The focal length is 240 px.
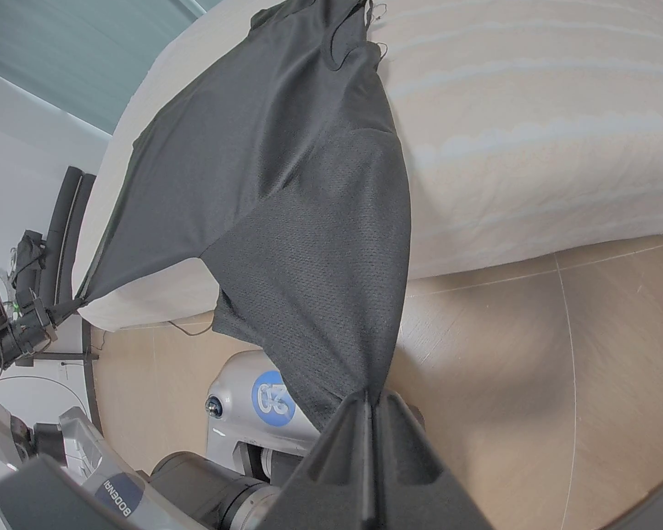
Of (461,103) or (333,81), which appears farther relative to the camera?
(333,81)

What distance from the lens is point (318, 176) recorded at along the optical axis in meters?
0.157

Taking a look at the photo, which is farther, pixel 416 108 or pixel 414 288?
pixel 414 288

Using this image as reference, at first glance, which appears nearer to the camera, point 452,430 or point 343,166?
point 343,166

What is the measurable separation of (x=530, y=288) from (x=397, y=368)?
368mm

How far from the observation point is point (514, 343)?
0.416m

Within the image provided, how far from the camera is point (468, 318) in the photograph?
1.565 feet

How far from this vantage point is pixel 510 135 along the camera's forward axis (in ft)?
0.440

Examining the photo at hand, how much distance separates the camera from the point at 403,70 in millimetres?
180

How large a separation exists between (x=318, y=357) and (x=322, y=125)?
0.544 ft

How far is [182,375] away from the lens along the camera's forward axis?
88.1cm

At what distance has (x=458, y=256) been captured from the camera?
0.767ft

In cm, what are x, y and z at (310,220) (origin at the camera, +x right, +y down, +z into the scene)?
(-1.3, -2.7, 14.7)

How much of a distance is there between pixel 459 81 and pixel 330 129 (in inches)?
4.72

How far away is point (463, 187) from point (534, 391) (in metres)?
0.528

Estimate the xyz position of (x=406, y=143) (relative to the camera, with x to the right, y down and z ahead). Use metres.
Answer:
(0.056, -0.095, 0.167)

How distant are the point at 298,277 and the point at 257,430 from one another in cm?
37.7

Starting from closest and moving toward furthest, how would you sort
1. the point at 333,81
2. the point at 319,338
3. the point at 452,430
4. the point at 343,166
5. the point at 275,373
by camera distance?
the point at 319,338 → the point at 343,166 → the point at 333,81 → the point at 275,373 → the point at 452,430

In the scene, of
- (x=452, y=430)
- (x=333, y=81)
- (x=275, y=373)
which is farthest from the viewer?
(x=452, y=430)

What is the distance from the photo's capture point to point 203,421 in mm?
778

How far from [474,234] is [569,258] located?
0.464m

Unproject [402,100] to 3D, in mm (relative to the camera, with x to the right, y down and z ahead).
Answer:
(57, -142, 174)

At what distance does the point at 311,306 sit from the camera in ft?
0.430
